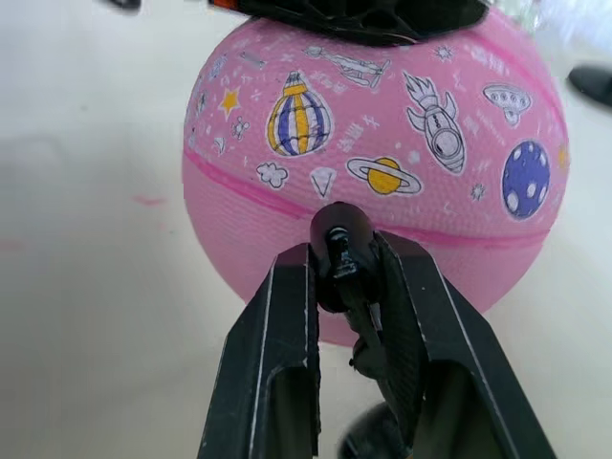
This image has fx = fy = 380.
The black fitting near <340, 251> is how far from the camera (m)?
0.088 m

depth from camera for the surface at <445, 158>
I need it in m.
0.112 m

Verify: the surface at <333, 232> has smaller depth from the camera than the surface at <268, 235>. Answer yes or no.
Yes

